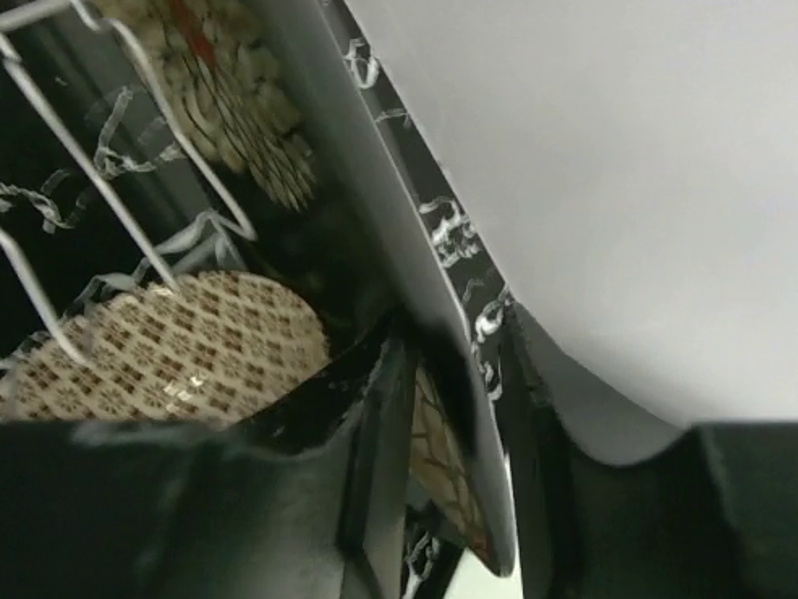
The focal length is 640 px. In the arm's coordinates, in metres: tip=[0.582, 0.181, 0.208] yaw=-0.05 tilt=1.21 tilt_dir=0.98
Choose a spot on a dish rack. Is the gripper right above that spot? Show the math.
Dish rack: pixel (78, 191)
Going straight down, the gripper lands at: (134, 299)
Offset right in the picture ≈ -0.008 m
Offset up in the picture ≈ 0.044 m
Picture right, in the arm's axes = (cos(yaw), sin(yaw)) = (cos(-0.05), sin(-0.05)) = (0.999, -0.050)
Picture up, in the arm's axes = (-sin(yaw), cos(yaw)) = (0.050, 0.999)
Move = offset right × picture right + offset up × picture up = -0.008 × (0.999, -0.050) + 0.044 × (0.050, 0.999) = (-0.006, 0.044) m
Goal = tip + move = (0.582, 0.181) + (-0.006, 0.044) = (0.576, 0.225) m
Length of the move = √((-0.006)² + 0.044²) = 0.044 m
Lined up (within 0.02 m)? 0.044 ≥ 0.02, so no
